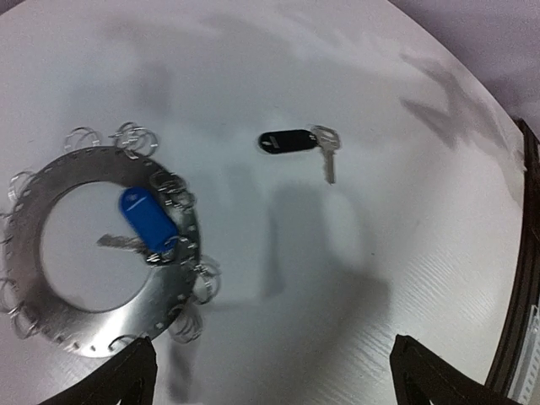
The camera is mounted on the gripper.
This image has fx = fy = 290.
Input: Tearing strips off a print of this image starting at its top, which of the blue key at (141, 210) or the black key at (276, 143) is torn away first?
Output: the black key
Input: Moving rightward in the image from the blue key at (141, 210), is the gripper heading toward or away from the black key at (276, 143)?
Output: toward
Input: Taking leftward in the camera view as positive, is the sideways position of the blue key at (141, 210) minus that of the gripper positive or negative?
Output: positive
